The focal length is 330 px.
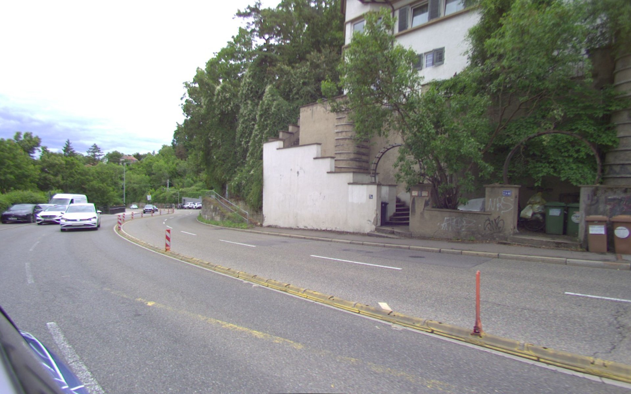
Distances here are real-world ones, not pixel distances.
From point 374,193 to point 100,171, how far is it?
60.6m

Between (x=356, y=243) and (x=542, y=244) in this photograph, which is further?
(x=356, y=243)

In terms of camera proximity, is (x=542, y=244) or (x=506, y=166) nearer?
(x=542, y=244)

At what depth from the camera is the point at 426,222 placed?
1202cm

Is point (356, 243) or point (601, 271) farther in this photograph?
point (356, 243)

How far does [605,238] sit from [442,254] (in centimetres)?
385

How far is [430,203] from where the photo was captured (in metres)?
11.9

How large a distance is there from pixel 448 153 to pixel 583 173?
184 inches

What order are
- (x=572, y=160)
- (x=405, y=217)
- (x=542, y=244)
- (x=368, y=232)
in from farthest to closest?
(x=405, y=217) > (x=368, y=232) > (x=572, y=160) > (x=542, y=244)

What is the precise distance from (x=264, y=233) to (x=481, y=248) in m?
10.8

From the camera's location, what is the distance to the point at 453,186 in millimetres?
11230

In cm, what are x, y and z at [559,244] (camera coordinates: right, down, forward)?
(697, 134, 920)

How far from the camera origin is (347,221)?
15.1m

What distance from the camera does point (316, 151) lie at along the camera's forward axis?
16729 millimetres

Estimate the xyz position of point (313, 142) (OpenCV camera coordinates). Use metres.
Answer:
(0.15, -3.13, 19.71)

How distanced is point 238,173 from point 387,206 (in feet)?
55.1

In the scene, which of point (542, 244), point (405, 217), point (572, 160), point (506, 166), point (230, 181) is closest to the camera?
point (542, 244)

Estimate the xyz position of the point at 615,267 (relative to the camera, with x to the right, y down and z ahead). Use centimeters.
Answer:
(669, 152, 721)

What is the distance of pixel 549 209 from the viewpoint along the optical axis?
36.0 ft

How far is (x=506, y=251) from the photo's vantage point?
8896 millimetres

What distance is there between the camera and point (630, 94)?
9655mm

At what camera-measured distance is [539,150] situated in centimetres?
1035

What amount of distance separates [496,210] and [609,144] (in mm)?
3946
